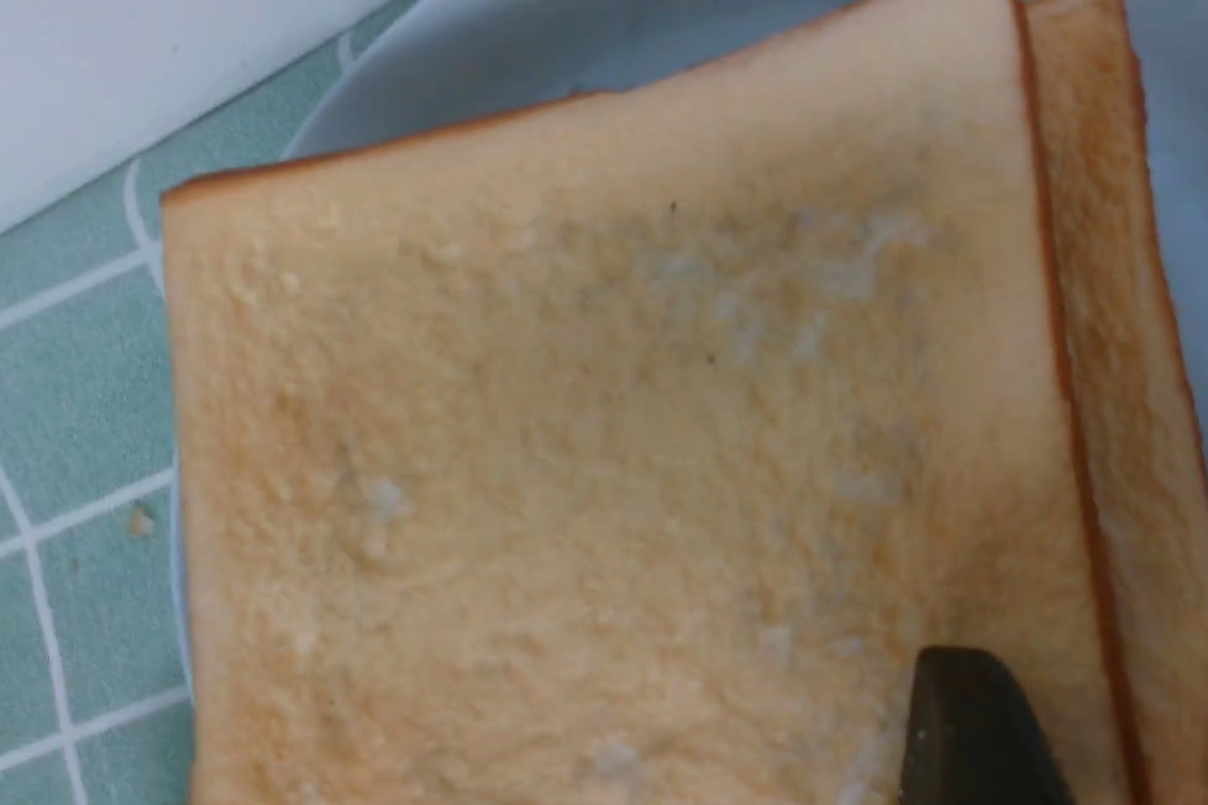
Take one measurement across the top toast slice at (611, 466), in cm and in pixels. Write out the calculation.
Real size ≈ 12.3 cm
Opposite edges: (181, 488), (1199, 437)
Apparent size = √((1199 - 181)² + (488 - 437)²) = 1019 px
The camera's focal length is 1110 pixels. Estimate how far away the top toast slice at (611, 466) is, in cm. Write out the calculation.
Depth = focal length × real size / apparent size = 1110 × 12.3 / 1019 = 13.4 cm
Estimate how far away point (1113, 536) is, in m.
0.12
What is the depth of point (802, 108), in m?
0.13
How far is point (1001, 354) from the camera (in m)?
0.12
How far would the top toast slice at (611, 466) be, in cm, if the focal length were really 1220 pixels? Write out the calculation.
Depth = focal length × real size / apparent size = 1220 × 12.3 / 1019 = 14.7 cm
